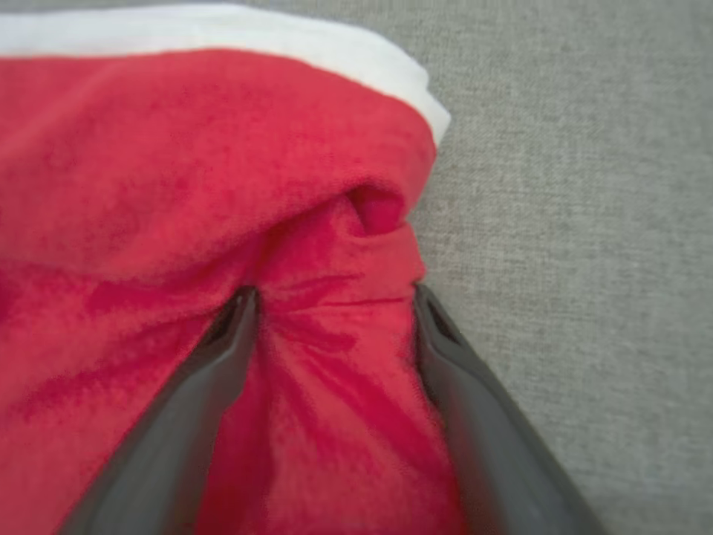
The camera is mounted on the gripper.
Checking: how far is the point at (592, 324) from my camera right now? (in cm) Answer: 9.5 cm
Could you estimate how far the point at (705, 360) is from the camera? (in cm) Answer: 9.3 cm
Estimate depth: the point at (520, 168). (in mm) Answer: 106 mm
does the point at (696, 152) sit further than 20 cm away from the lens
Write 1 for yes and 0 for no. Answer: 0
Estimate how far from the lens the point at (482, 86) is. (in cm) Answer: 11.4 cm
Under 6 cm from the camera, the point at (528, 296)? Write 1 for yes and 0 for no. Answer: 0
